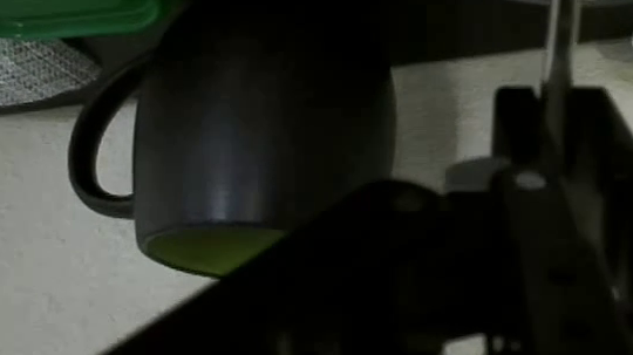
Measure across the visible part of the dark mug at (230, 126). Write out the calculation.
Actual size ≈ 13.5 cm
Edge pixels: (92, 209), (372, 42)
Size in the image = √((372 − 92)² + (209 − 42)²) = 326 px
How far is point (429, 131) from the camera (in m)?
0.410
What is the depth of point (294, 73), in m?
0.317
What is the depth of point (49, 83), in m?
0.428
